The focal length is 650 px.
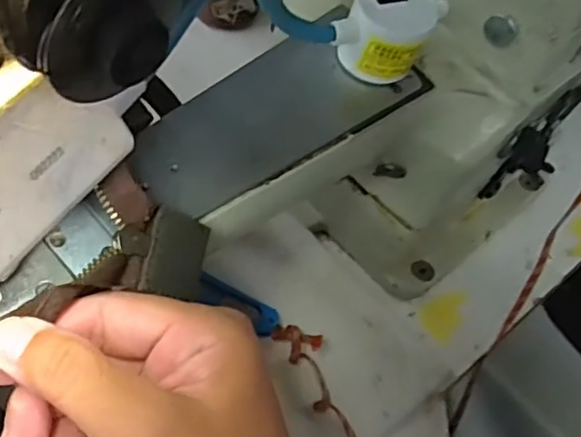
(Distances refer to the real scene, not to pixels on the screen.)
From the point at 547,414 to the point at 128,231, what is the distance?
537 millimetres

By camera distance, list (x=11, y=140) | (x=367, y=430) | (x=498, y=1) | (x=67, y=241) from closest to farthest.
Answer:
1. (x=11, y=140)
2. (x=67, y=241)
3. (x=498, y=1)
4. (x=367, y=430)

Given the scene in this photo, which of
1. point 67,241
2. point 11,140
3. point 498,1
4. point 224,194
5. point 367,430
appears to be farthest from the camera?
point 367,430

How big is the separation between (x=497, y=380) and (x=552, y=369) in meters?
0.050

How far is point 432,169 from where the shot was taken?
364mm

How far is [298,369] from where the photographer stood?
36.9 centimetres

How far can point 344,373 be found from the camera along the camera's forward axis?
381 millimetres

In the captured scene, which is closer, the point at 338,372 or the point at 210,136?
the point at 210,136

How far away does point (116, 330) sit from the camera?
0.719 feet

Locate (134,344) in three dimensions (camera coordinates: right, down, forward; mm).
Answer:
(-54, 44, 219)

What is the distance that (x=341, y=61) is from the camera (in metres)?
0.320

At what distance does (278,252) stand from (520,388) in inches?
14.33

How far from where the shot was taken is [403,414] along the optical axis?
0.385 metres

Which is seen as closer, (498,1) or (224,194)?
(224,194)

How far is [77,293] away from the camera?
0.697ft

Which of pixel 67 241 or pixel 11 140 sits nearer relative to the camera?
pixel 11 140

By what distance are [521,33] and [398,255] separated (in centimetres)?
15.5

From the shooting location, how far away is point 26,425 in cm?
19.8

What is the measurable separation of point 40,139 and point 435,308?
370 millimetres

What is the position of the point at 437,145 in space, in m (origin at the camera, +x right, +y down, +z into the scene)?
(0.073, -0.036, 0.351)

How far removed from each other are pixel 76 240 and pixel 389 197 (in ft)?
0.690

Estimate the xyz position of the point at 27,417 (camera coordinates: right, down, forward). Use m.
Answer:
(-0.086, 0.065, 0.199)

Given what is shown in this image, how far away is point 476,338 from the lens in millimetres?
436
